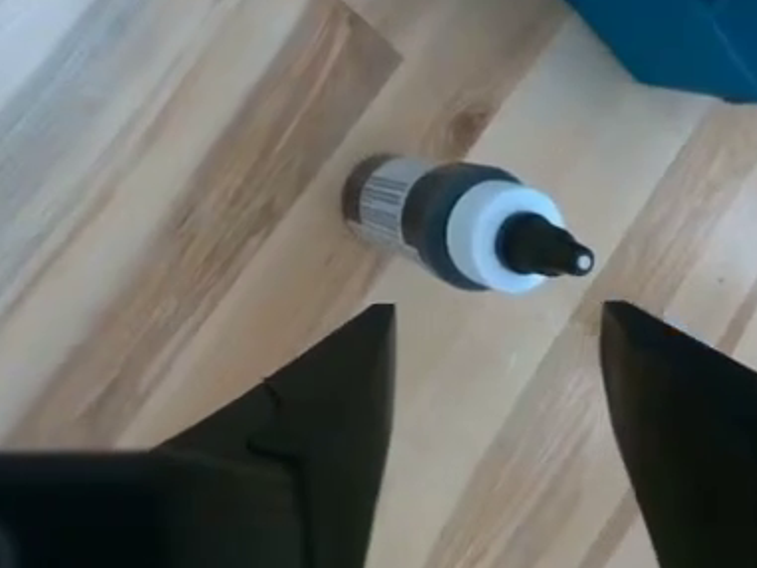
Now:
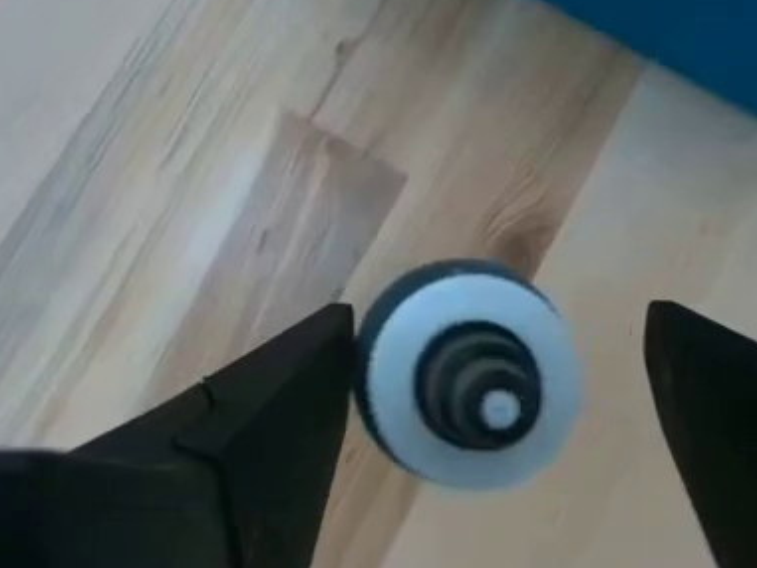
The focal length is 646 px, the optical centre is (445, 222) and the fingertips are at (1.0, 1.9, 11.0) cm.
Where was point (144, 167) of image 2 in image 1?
out of view
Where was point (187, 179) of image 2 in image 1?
[235, 17]
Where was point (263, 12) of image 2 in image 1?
out of view
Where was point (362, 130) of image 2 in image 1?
[376, 12]
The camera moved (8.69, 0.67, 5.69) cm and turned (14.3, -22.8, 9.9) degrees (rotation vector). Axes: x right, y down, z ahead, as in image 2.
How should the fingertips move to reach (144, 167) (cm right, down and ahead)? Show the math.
Same point in image 1: out of view, so can't triangulate
Estimated depth: about 18.0 cm
Right of the camera = (x - centre x) * depth / focal length = (144 - 445) * 18.0 / 646 = -8.4 cm
Down from the camera = (y - centre y) * depth / focal length = (167 - 222) * 18.0 / 646 = -1.5 cm
Offset = (right, down, depth) - fingertips = (-8.4, -1.5, 18.0) - (1.0, 1.9, 11.0) = (-9.4, -3.4, 7.0) cm
Between the fingers? no
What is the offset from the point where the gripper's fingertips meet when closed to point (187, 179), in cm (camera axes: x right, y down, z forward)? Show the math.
Same point in image 1: (235, 17)
Lens distortion: small
Corrected for the turn = (235, 17) rotated by (-14.3, 22.8, -9.9) degrees = (486, 206)
Disparity in x = 486 - 187 = 299 px
Pixels from centre = 486 - 445 = 41 px
Depth = (focal length * move right - pixels from centre * move ahead) / disparity = (646 * 8.69 - 41 * 5.69) / 299 = (5613.74 - 233.29) / 299 = 5380.45 / 299 = 18.0 cm
Right of the camera = (x - centre x) * depth / focal length = (187 - 445) * 18.0 / 646 = -7.2 cm
Down from the camera = (y - centre y) * depth / focal length = (179 - 222) * 18.0 / 646 = -1.2 cm
Offset = (right, down, depth) - fingertips = (-7.2, -1.2, 18.0) - (1.0, 1.9, 11.0) = (-8.2, -3.1, 7.0) cm
Between the fingers? no
